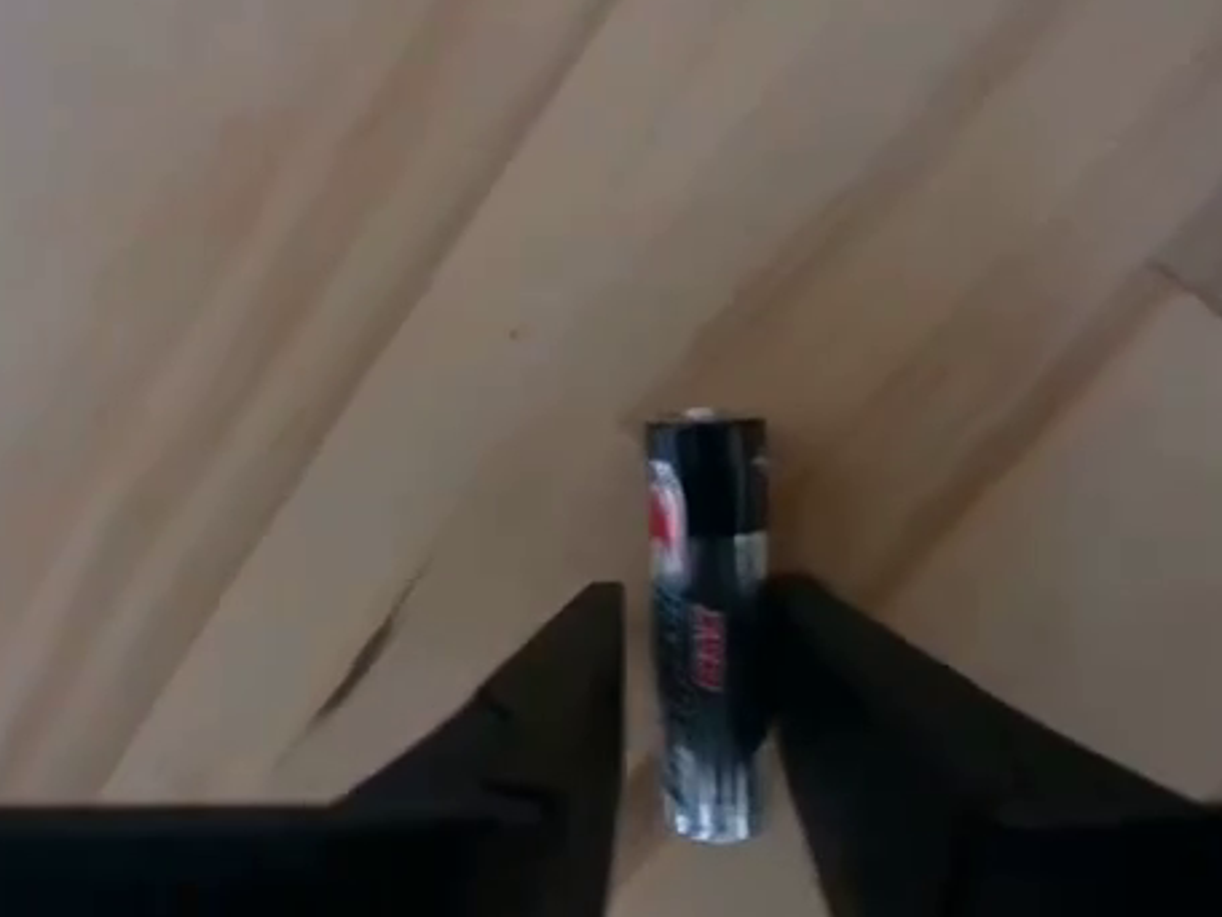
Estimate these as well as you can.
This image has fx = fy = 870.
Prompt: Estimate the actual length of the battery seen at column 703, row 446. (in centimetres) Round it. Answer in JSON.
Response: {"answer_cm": 5}

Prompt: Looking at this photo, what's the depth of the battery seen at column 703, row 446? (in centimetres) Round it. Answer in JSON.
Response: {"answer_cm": 9}

